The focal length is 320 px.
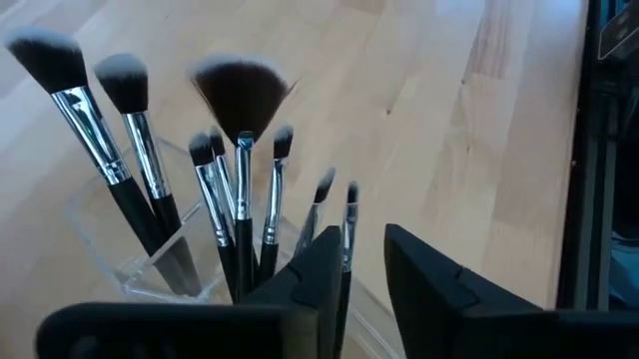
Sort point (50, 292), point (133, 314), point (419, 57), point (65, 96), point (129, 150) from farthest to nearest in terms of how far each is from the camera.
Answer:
1. point (419, 57)
2. point (129, 150)
3. point (50, 292)
4. point (65, 96)
5. point (133, 314)

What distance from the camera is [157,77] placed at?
30.0cm

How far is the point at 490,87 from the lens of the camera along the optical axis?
28.6 cm

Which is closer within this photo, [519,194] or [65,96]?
[65,96]

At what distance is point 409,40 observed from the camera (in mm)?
314

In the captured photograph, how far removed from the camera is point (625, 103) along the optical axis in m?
0.26

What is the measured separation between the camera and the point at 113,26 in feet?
1.09

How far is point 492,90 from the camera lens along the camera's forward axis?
0.28 meters

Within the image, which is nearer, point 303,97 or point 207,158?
point 207,158

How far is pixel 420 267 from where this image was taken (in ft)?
0.24

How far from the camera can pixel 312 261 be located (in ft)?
0.25

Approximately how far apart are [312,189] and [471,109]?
155mm

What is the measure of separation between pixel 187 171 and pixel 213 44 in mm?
141

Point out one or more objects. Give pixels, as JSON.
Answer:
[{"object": "transparent cup", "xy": [150, 271]}]

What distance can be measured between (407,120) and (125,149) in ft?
0.78

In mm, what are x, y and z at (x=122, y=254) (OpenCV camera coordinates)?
(-141, 51, 227)

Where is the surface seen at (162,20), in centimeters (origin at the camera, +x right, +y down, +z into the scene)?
(-16.8, -17.0, 33.5)

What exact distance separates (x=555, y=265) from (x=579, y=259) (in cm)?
1.5
